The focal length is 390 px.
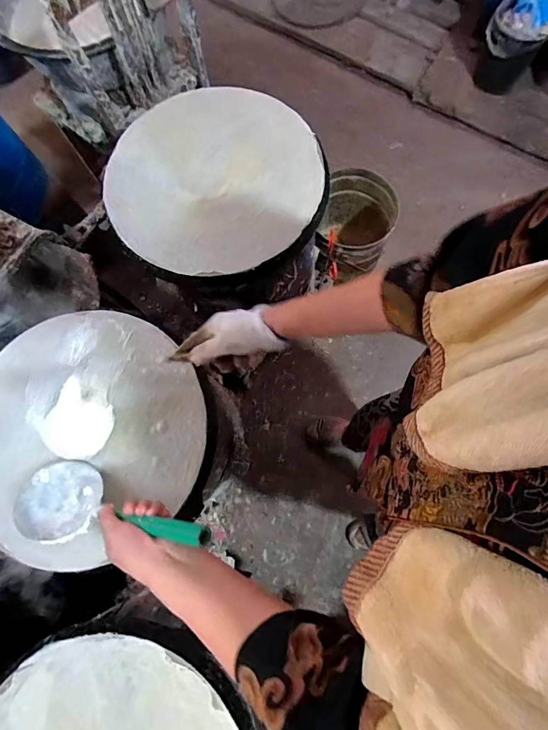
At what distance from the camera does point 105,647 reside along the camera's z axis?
1.711 ft

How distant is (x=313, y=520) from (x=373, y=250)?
0.949 metres

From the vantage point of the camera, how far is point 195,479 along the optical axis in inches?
22.03

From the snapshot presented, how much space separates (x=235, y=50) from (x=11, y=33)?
803 mm

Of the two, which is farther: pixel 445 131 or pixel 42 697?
pixel 445 131

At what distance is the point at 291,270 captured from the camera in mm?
764

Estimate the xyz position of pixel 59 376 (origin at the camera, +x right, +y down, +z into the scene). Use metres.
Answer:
(-0.336, 0.018, 0.616)

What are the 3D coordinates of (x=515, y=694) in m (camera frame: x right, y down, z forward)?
(0.108, 0.148, 0.168)

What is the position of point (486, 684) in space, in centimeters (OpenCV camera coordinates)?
(10.0, 15.0, 17.7)

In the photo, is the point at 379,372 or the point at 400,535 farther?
the point at 379,372

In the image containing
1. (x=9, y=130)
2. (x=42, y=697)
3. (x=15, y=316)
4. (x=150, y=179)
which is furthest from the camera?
(x=9, y=130)

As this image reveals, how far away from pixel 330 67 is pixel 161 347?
1634mm

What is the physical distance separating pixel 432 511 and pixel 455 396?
0.103 m

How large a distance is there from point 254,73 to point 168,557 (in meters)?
1.855

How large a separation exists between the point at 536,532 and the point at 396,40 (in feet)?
6.668

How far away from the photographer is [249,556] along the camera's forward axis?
1362 mm

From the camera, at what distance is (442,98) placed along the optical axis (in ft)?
5.131

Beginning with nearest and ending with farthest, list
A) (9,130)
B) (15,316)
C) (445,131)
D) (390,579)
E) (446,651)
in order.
(446,651)
(390,579)
(15,316)
(9,130)
(445,131)

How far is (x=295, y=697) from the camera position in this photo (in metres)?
0.311

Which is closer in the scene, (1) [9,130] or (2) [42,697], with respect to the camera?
(2) [42,697]

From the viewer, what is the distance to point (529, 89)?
4.840 feet

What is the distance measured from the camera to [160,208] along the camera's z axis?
0.683 meters

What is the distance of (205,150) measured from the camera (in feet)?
2.344
